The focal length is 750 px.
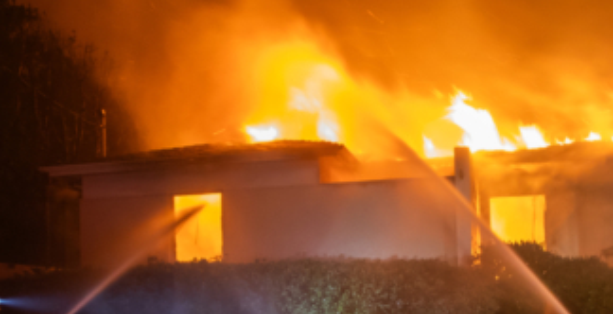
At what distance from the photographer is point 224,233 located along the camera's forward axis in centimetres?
1621

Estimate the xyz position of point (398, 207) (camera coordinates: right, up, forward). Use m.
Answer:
(1.81, -0.99, 14.50)

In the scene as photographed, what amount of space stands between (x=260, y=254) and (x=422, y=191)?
147 inches

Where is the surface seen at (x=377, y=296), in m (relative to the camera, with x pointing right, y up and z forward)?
(1.06, -2.07, 10.96)

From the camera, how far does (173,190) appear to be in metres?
16.7

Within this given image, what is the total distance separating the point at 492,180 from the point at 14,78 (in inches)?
746

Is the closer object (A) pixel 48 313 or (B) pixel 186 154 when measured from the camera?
(A) pixel 48 313

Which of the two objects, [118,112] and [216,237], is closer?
[216,237]

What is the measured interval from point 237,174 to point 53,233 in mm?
15120

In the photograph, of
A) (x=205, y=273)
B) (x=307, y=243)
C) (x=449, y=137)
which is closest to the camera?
(x=205, y=273)

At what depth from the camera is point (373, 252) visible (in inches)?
575

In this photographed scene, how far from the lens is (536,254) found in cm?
1186

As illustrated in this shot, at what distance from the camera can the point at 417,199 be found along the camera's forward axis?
14.4m

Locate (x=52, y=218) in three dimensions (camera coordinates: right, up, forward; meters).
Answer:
(-9.37, -2.33, 28.51)

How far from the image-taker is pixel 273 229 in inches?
615

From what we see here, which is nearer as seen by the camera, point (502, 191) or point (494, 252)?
point (494, 252)

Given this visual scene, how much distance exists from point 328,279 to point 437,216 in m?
3.67

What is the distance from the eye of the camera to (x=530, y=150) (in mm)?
16088

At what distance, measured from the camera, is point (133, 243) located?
16681 millimetres

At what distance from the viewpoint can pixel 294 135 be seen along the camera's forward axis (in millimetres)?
20734

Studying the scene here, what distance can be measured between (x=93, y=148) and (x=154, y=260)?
64.2 feet

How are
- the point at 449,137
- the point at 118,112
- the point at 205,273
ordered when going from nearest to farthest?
the point at 205,273 < the point at 449,137 < the point at 118,112

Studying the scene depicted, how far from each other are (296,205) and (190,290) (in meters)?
4.06
